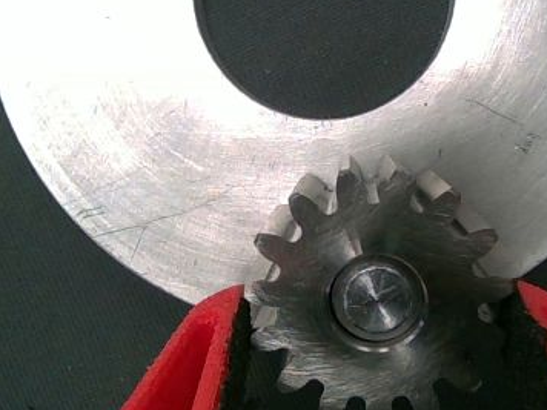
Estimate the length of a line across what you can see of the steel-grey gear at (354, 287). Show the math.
True span ≈ 3.5 cm
Edges: (267, 259), (489, 332)
Span in pixels = √((489 - 267)² + (332 - 259)²) = 234 px
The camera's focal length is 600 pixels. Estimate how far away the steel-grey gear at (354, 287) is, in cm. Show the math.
Depth = focal length × true span / span in pixels = 600 × 3.5 / 234 = 9.0 cm
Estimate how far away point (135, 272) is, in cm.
12.0
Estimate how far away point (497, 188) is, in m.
0.114
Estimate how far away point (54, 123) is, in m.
0.118
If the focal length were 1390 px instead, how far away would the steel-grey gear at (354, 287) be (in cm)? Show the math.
Depth = focal length × true span / span in pixels = 1390 × 3.5 / 234 = 20.8 cm
